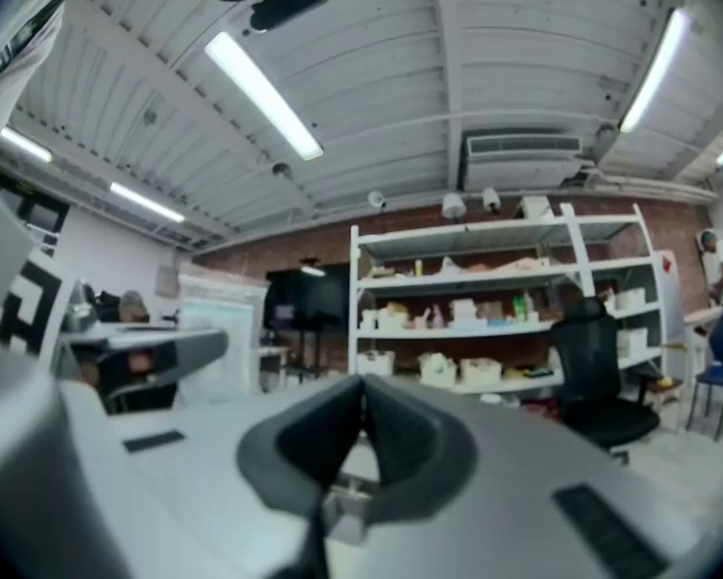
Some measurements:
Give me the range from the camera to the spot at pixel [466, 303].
Maybe 1.373 meters.
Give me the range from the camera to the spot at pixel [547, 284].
Maybe 1.595 meters.
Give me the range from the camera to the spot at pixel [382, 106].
Maybe 1.316 meters.
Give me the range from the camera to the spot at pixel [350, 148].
Maybe 1.821 meters.
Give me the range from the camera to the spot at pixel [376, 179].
Maybe 2.299 meters.
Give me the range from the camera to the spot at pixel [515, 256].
Maybe 1.772 meters.
